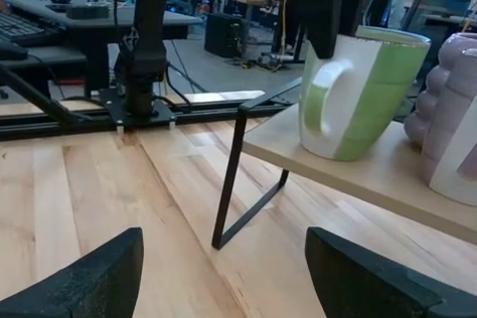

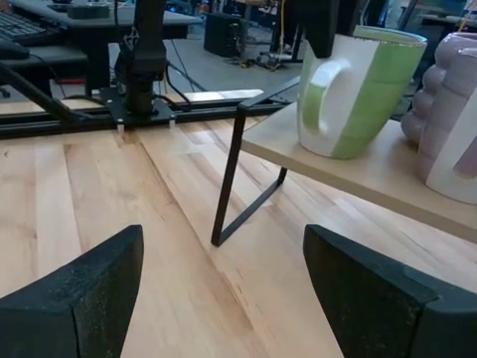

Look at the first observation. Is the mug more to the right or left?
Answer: Right.
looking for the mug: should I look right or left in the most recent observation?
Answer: Right.
